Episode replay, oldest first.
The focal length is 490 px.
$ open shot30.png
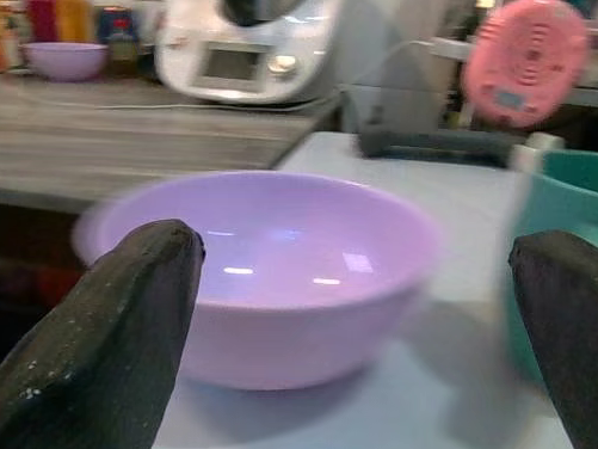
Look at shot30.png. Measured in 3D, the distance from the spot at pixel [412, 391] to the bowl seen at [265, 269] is 0.099 metres.
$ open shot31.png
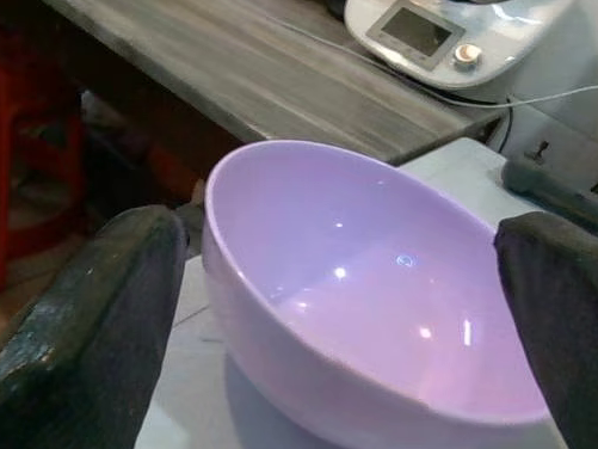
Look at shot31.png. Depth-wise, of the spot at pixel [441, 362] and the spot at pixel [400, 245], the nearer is the spot at pixel [441, 362].
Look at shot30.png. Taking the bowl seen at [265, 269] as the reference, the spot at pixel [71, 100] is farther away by 0.529 metres.
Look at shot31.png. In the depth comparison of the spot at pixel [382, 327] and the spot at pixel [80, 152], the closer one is the spot at pixel [382, 327].
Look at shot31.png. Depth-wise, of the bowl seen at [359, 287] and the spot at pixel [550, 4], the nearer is the bowl seen at [359, 287].
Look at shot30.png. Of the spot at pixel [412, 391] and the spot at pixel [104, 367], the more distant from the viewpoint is the spot at pixel [412, 391].
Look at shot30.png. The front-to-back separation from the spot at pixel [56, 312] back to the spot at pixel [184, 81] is 0.725 metres.
